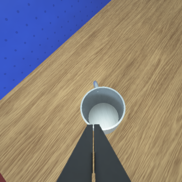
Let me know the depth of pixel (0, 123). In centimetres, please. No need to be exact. 33 centimetres.
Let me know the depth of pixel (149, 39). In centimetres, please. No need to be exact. 40 centimetres.
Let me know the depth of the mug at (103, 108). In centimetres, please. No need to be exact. 31 centimetres.
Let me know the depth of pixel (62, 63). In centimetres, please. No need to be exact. 40 centimetres.
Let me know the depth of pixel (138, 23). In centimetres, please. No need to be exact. 44 centimetres.
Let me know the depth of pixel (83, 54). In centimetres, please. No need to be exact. 40 centimetres.
